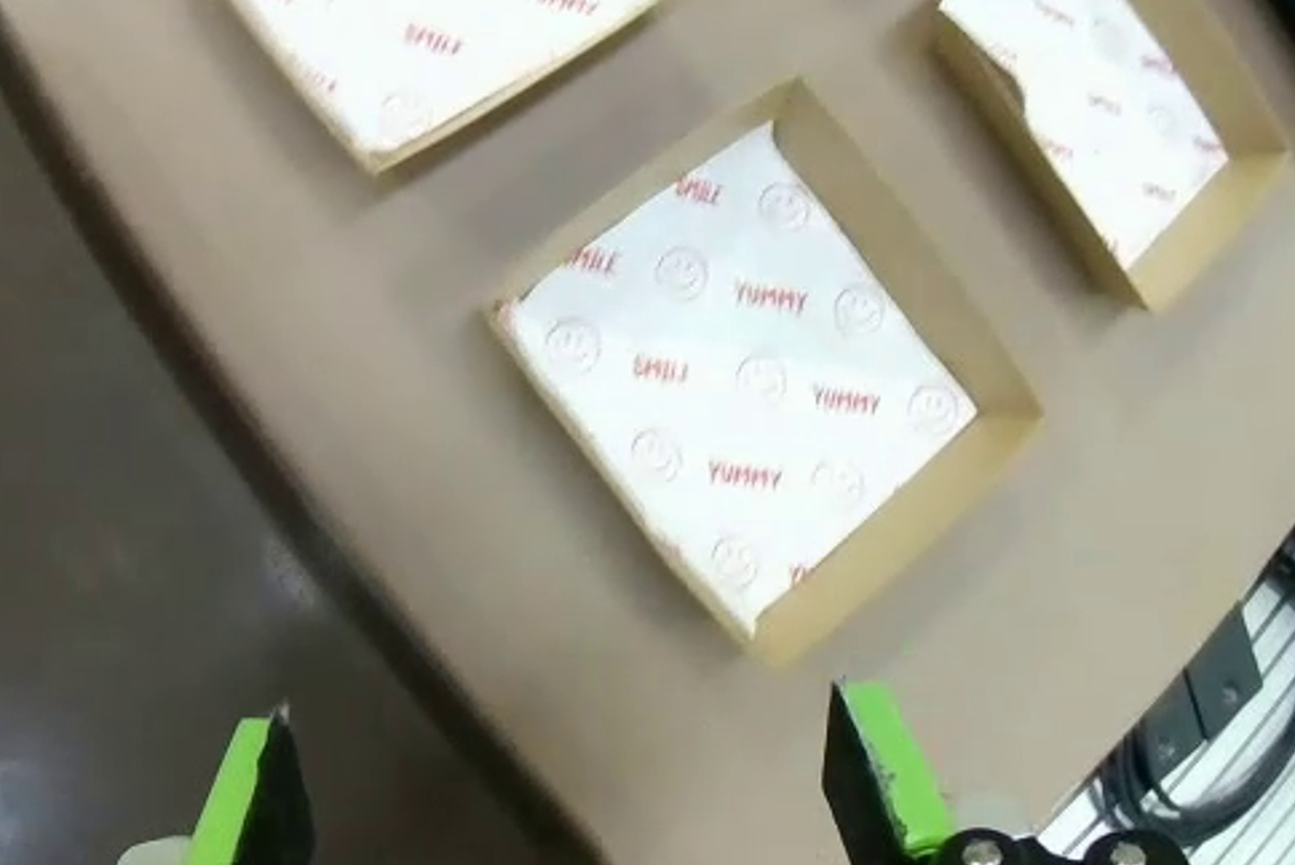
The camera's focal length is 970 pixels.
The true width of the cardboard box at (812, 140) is 5.2 inches.
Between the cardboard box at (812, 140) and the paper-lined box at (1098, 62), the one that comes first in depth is the cardboard box.
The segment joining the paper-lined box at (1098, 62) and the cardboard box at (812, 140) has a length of 6.5 inches.
